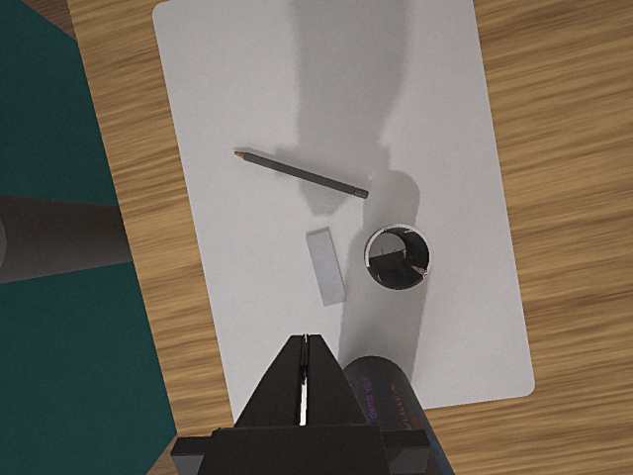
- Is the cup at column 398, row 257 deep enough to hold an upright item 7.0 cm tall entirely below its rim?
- no
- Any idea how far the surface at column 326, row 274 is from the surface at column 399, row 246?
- 6.6 cm
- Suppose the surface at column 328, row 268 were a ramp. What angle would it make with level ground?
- 0°
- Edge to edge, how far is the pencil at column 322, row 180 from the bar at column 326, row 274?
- 3.6 cm
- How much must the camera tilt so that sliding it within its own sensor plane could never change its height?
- 4°
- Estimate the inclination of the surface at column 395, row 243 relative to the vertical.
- 89°
